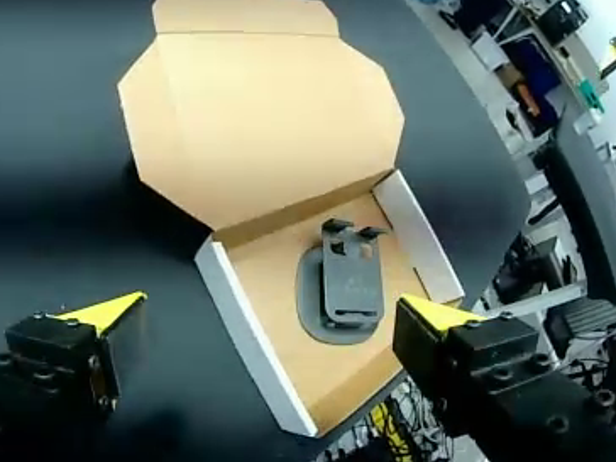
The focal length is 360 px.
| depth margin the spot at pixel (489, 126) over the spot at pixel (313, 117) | 34.7 centimetres |
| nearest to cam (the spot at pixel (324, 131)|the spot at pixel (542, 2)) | the spot at pixel (324, 131) |
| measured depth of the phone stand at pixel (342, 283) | 27.0 centimetres |
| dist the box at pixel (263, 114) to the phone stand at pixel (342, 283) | 13.8 centimetres |
